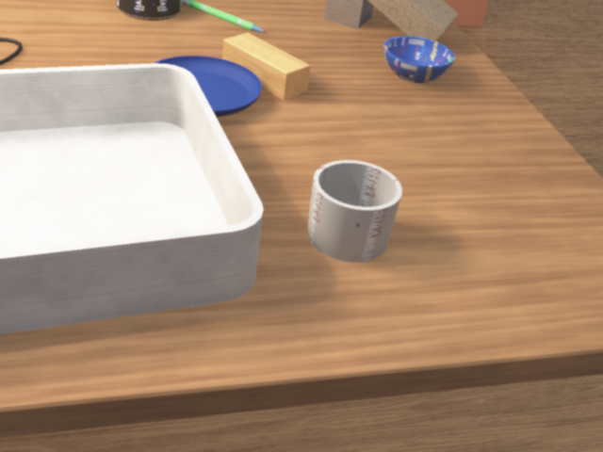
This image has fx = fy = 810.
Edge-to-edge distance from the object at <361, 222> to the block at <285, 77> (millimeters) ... 219
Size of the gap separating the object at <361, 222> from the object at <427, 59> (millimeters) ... 289
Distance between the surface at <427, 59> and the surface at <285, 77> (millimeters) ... 226
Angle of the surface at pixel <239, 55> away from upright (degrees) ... 1
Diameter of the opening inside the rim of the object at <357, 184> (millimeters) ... 68
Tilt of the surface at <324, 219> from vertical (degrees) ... 2
